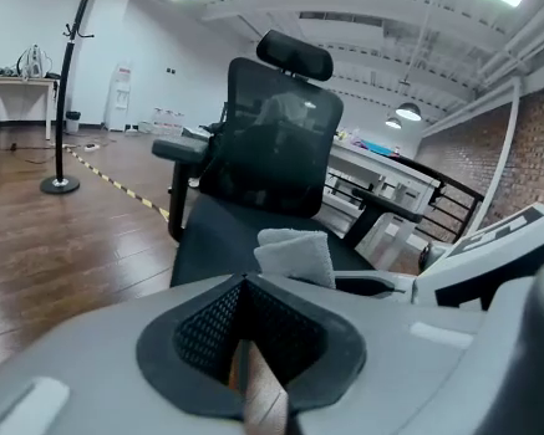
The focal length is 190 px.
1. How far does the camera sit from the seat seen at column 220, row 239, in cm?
38.7 centimeters
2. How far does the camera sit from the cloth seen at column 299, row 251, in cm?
17.1 centimeters
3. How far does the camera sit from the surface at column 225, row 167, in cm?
61.1 centimeters
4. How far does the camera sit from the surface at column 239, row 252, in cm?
37.2 centimeters
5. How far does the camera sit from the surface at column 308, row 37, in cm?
297.5 centimeters
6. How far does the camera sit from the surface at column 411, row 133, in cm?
465.6 centimeters
